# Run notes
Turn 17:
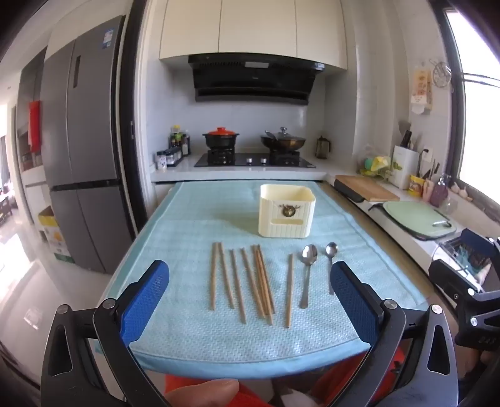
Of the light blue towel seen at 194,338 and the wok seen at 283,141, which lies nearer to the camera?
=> the light blue towel
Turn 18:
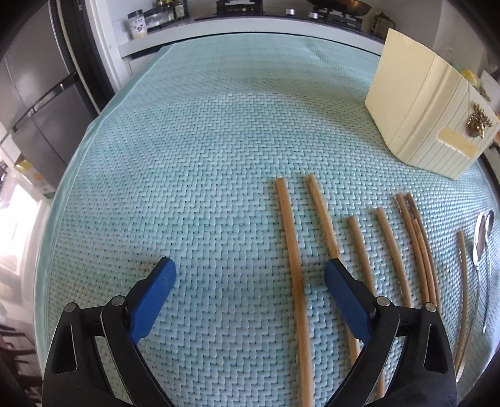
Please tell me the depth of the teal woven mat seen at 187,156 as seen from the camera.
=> 157 millimetres
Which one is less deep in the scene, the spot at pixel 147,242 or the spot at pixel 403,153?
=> the spot at pixel 147,242
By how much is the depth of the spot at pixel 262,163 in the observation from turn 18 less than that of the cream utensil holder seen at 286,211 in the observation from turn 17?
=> 381 millimetres
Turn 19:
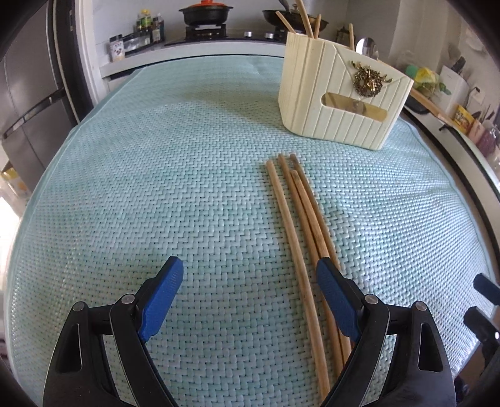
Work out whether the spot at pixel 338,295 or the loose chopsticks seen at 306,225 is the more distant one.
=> the loose chopsticks seen at 306,225
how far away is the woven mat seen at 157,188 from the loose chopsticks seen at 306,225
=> 136 millimetres
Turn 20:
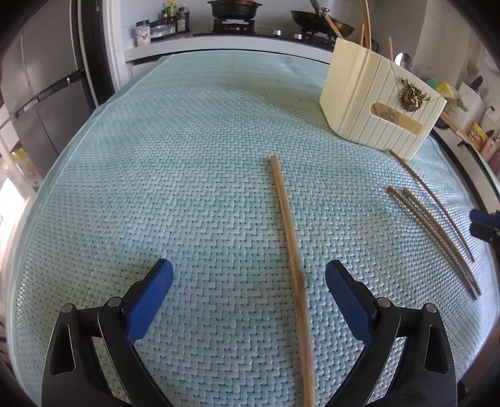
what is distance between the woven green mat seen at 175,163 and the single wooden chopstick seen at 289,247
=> 126 millimetres
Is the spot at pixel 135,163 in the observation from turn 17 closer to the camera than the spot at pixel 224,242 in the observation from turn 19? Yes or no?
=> no
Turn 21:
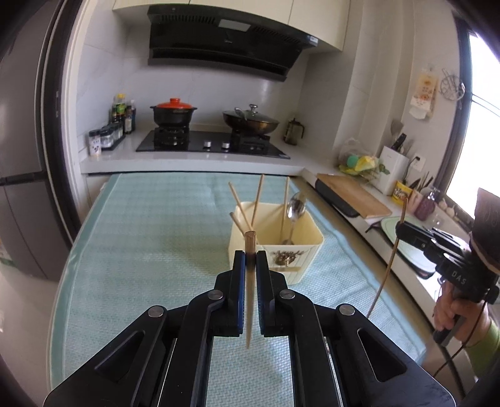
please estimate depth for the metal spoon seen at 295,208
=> 407 millimetres
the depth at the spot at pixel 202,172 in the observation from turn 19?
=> 179 millimetres
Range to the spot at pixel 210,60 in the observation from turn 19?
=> 455 millimetres
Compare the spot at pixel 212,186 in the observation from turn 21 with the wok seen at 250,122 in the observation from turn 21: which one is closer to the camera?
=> the spot at pixel 212,186 in the observation from turn 21
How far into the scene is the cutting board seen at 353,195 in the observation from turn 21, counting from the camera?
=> 681 millimetres
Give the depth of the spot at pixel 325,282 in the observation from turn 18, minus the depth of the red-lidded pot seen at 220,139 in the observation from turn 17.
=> -1069 millimetres
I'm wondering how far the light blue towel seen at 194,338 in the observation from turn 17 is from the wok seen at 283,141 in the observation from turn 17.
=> 1128 millimetres
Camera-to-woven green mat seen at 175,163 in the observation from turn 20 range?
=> 169 millimetres
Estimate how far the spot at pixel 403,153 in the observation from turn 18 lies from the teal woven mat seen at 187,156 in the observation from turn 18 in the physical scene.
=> 214 millimetres
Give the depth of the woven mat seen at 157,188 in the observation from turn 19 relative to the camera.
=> 165 millimetres
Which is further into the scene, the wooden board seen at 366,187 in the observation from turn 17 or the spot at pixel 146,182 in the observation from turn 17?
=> the spot at pixel 146,182 in the observation from turn 17
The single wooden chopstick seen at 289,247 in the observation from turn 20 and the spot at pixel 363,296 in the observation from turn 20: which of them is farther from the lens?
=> the single wooden chopstick seen at 289,247 in the observation from turn 20
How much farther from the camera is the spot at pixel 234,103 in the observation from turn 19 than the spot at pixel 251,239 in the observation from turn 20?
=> 136 millimetres
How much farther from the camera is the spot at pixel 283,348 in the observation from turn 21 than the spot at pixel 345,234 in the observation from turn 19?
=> 121 millimetres
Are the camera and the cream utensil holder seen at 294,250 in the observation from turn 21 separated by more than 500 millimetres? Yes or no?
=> no
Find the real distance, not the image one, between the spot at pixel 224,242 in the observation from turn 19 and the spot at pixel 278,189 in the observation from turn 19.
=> 66 millimetres
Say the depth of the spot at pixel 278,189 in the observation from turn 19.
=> 167 millimetres
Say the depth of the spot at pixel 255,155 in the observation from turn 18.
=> 156 millimetres
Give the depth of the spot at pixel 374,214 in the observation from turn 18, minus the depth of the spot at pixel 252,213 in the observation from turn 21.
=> -273 millimetres
